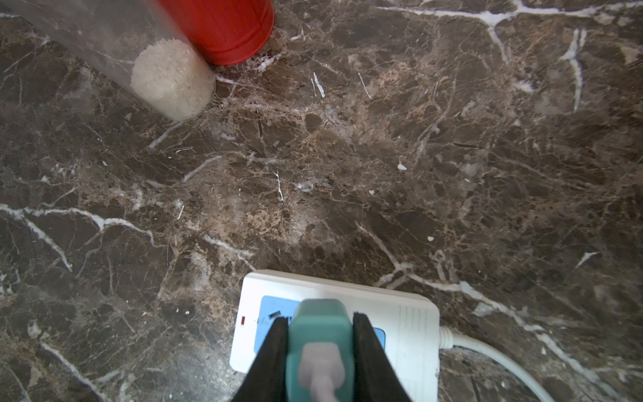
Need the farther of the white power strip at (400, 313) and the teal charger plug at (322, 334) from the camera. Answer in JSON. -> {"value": "white power strip"}
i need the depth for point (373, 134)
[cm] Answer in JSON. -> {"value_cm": 19.4}
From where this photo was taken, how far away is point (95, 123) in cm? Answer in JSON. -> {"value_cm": 23.7}
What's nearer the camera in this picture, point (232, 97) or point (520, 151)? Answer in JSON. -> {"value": "point (520, 151)"}
